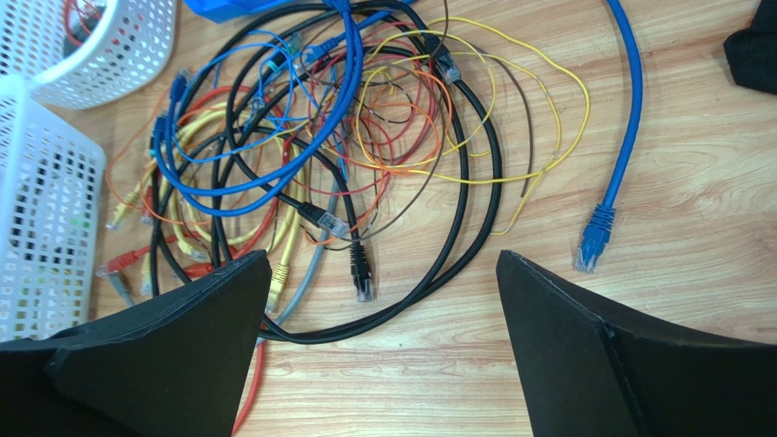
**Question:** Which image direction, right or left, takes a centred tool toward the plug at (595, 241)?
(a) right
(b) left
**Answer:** a

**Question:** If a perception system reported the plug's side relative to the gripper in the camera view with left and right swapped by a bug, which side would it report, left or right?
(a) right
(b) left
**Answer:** b

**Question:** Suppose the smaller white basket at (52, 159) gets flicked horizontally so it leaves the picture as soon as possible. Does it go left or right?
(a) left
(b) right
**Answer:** a

